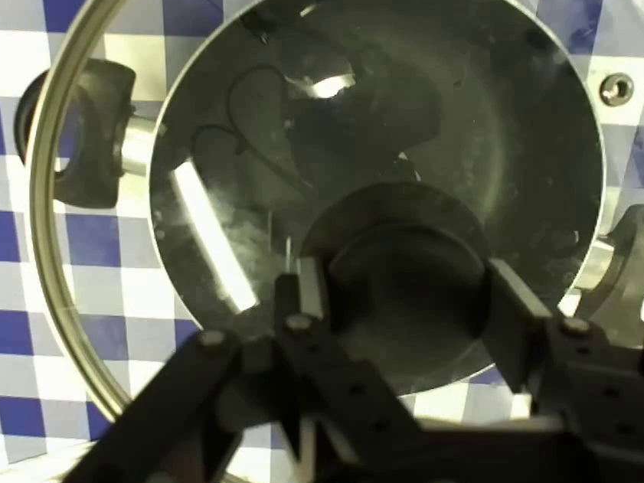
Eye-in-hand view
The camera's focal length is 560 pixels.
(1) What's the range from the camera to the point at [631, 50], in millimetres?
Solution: 369 millimetres
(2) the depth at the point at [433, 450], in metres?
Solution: 0.08 metres
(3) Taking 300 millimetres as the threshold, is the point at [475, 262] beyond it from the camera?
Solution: no
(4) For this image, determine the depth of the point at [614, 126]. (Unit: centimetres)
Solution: 39 centimetres
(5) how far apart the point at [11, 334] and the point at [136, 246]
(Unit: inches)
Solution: 6 inches
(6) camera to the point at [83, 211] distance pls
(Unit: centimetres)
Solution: 43 centimetres
